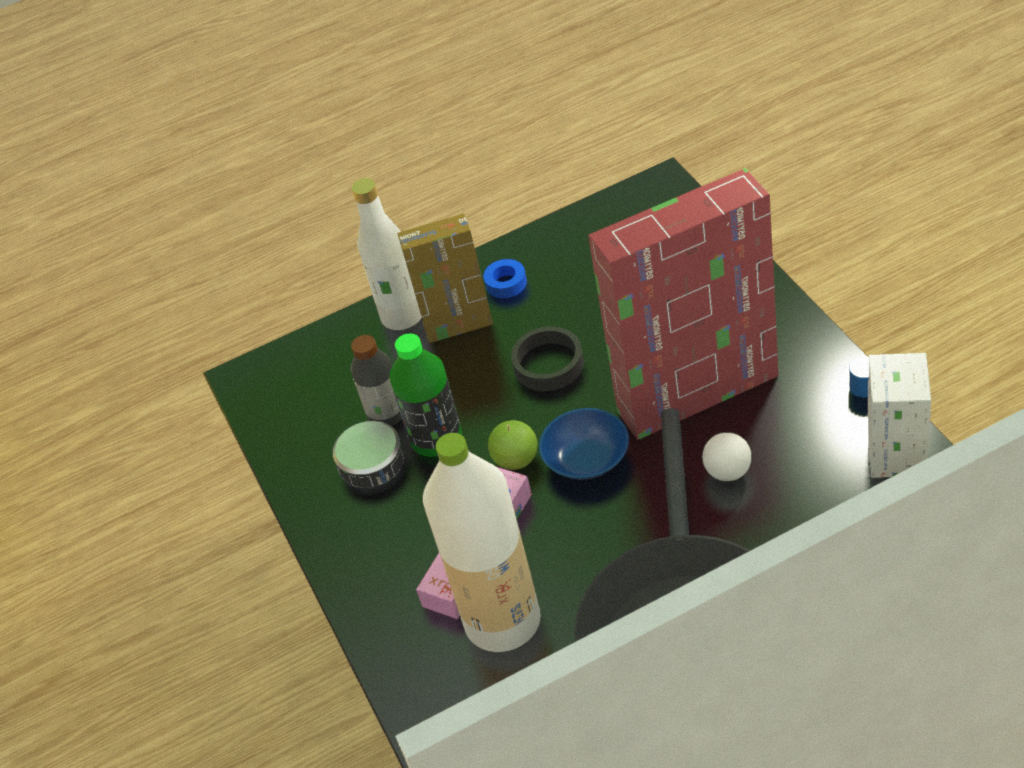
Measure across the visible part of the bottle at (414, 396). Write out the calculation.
Actual span ≈ 6.4 cm
Edge pixels: (397, 402), (448, 386)
Apparent span = √((448 − 397)² + (402 − 386)²) = 53 px
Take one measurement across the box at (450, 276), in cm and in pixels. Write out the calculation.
Actual span ≈ 8.8 cm
Edge pixels: (413, 287), (479, 268)
Apparent span = √((479 − 413)² + (287 − 268)²) = 69 px
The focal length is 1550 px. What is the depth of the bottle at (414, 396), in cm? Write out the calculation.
Distance = focal length × actual span ÷ apparent span = 1550 × 6.4 ÷ 53 = 187.2 cm
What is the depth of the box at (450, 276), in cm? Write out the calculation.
Distance = focal length × actual span ÷ apparent span = 1550 × 8.8 ÷ 69 = 197.7 cm
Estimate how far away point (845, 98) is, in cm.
323.1
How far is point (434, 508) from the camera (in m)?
1.568
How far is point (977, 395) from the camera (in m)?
2.652
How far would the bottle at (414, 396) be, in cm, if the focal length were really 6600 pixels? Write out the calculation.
Distance = focal length × actual span ÷ apparent span = 6600 × 6.4 ÷ 53 = 797.0 cm
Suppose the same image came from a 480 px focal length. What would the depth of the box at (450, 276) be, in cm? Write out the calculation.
Distance = focal length × actual span ÷ apparent span = 480 × 8.8 ÷ 69 = 61.2 cm
